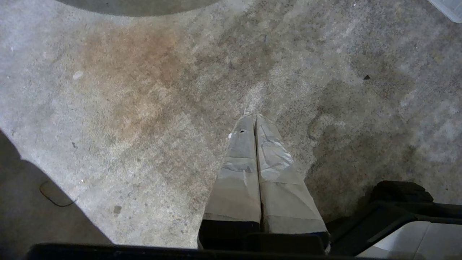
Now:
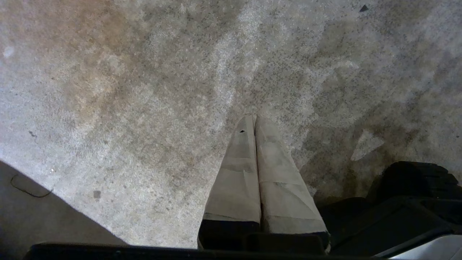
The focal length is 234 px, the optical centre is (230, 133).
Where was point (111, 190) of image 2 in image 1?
[132, 207]
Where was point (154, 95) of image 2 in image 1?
[191, 124]
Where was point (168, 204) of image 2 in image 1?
[183, 227]
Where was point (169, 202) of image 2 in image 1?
[185, 225]
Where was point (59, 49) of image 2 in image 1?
[119, 77]
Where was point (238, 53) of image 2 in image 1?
[267, 99]
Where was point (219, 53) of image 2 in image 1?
[251, 96]
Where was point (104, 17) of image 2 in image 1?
[163, 58]
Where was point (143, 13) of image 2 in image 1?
[195, 59]
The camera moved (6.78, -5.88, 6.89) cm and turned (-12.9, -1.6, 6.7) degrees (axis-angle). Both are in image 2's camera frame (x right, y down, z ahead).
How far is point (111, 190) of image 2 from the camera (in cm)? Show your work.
Same point in image 1: (132, 207)
Lens distortion: small
With the camera's turn undone = (132, 207) rotated by (12.9, 1.6, -6.7) degrees = (150, 161)
Parallax in x = 150 - 111 = 39 px
Pixels from centre = 150 - 230 = -80 px
Depth = (focal length · move right - pixels from centre · move ahead) / parallax = (234 · 6.78 - (-80) · 6.89) / 39 = (1586.52 - (-551.2)) / 39 = 2137.72 / 39 = 54.8 cm
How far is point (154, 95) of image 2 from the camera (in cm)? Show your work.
Same point in image 1: (191, 124)
Lens distortion: small
With the camera's turn undone = (191, 124) rotated by (12.9, 1.6, -6.7) degrees = (193, 75)
Parallax in x = 193 - 154 = 39 px
Pixels from centre = 193 - 230 = -37 px
Depth = (focal length · move right - pixels from centre · move ahead) / parallax = (234 · 6.78 - (-37) · 6.89) / 39 = (1586.52 - (-254.93)) / 39 = 1841.45 / 39 = 47.2 cm
